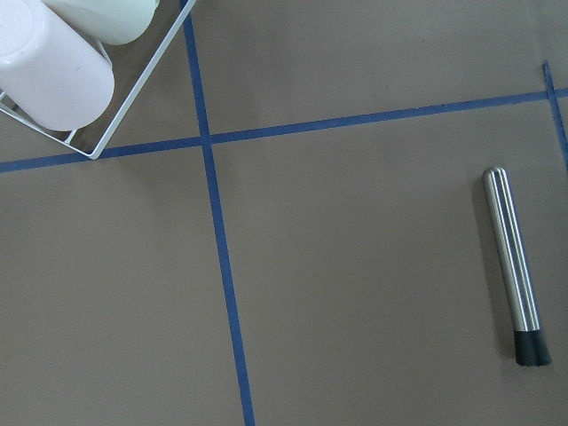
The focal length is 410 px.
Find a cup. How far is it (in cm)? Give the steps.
Position in the image: (58, 79)
Endpoints: (12, 98), (74, 31)
Apparent span = √((74 - 12)² + (98 - 31)²) = 91 px
Actual span ≈ 6.3 cm
Distance = focal length · actual span / apparent span = 410 · 6.3 / 91 = 28.4 cm
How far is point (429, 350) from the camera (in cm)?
42.8
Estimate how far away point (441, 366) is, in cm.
42.7
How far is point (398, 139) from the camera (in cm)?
45.0
